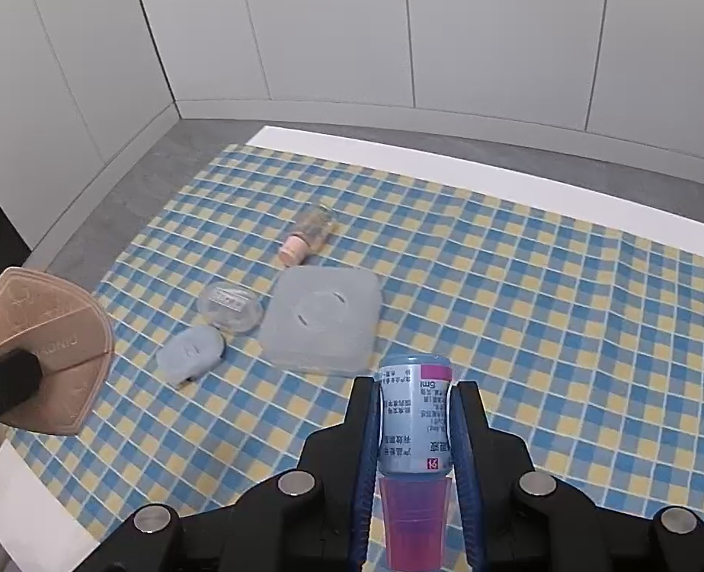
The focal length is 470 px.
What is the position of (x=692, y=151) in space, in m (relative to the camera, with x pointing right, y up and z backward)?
(0.881, 0.354, -0.953)

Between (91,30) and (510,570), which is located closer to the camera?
(510,570)

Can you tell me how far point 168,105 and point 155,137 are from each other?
129 mm

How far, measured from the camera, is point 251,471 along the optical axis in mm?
296

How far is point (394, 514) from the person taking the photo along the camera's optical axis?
0.365 feet

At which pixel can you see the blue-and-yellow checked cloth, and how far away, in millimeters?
(597, 327), 319 millimeters

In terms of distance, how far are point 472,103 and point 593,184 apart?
15.19 inches

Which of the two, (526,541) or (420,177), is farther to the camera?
(420,177)

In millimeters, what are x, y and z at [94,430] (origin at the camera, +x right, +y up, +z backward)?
(-213, -117, -330)

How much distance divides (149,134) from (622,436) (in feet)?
5.340

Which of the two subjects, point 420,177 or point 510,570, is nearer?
point 510,570

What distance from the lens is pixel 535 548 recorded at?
0.206 ft

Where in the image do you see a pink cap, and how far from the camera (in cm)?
(291,251), 38.9 cm

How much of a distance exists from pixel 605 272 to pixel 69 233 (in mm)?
1428

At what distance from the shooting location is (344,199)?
0.451 metres

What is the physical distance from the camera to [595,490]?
0.246m

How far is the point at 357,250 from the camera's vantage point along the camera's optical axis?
0.407 metres

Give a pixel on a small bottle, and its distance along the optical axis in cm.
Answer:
[414, 464], 10.8 cm

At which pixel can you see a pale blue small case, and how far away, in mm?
(191, 353), 348 mm

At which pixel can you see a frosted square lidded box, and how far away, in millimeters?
[321, 321], 330 millimeters

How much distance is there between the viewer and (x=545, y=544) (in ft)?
0.203

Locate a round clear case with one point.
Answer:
[229, 308]

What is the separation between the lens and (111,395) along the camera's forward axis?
34.9 centimetres
